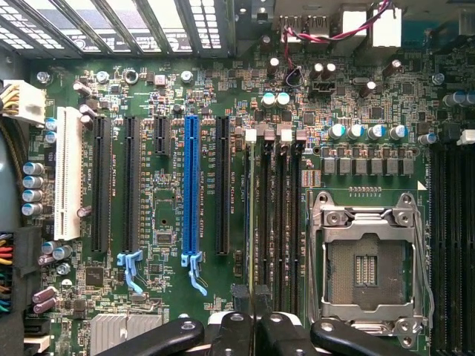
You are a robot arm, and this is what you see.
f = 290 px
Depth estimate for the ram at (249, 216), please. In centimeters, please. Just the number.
19.4
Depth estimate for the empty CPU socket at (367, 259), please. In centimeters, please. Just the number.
19.3
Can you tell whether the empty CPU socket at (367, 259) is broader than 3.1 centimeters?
yes
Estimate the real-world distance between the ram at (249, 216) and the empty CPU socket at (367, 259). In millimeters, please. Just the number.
84
